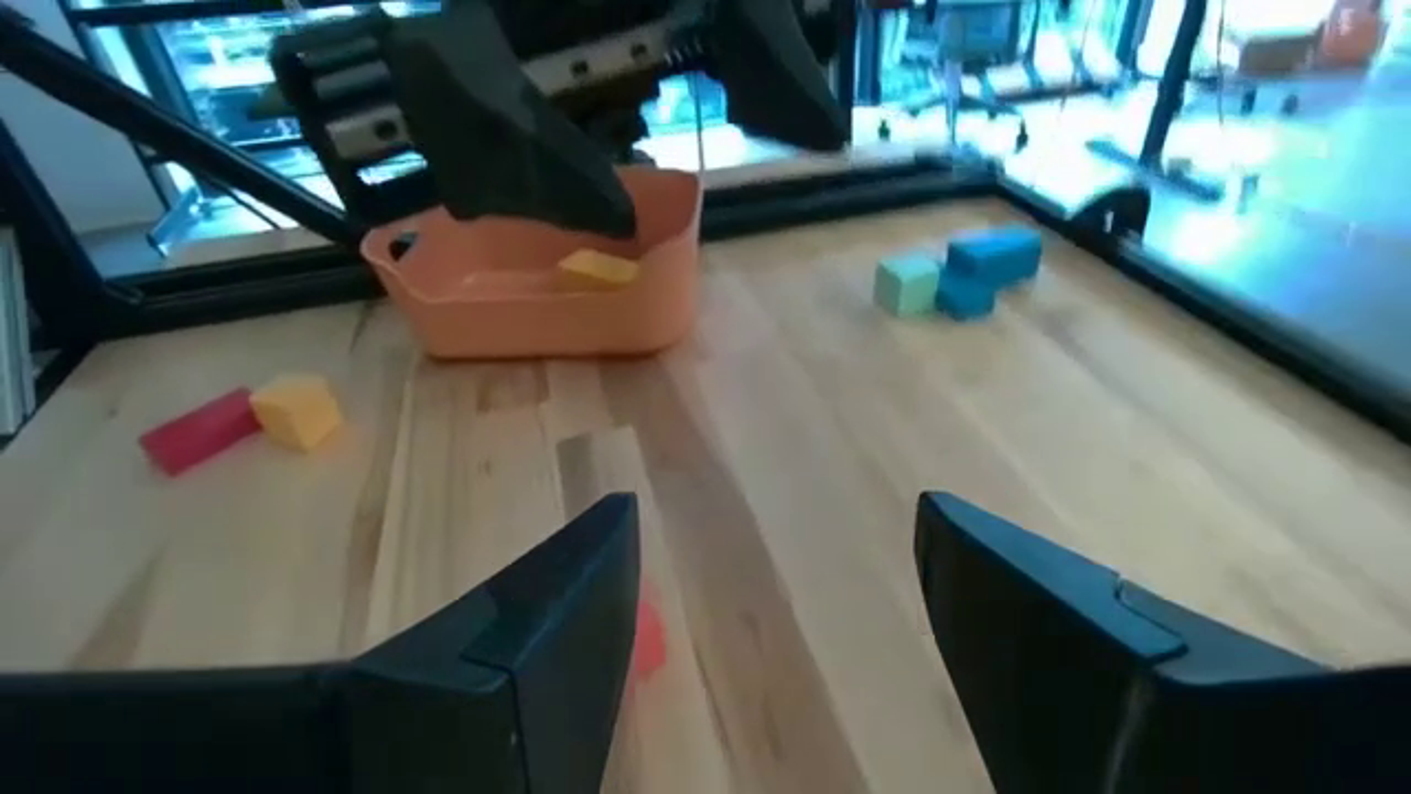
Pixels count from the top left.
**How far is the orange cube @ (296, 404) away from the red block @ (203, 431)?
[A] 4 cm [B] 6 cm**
B

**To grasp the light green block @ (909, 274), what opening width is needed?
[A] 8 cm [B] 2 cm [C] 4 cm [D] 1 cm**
C

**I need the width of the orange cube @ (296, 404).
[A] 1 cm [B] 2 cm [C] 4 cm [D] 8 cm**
C

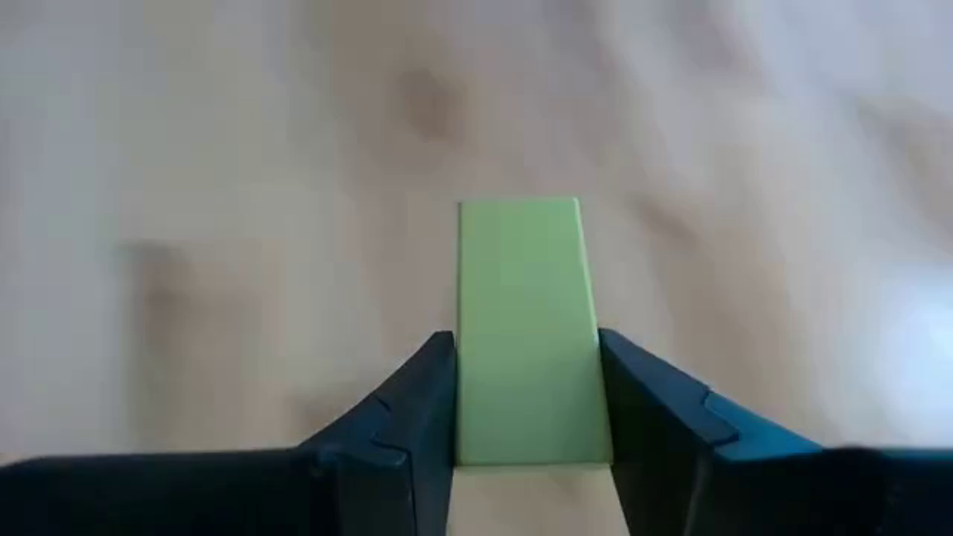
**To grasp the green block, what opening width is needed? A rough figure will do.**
3 cm

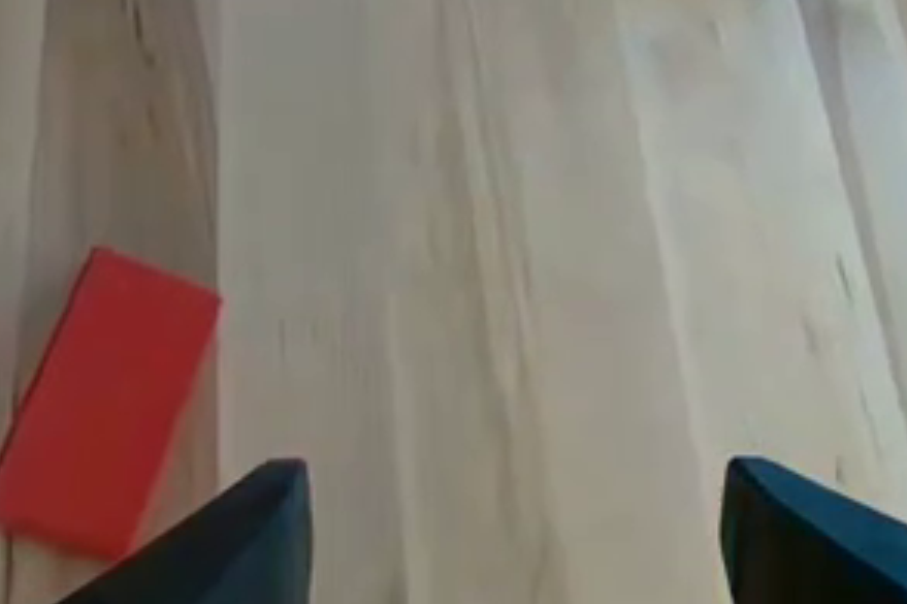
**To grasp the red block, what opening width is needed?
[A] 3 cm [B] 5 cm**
A

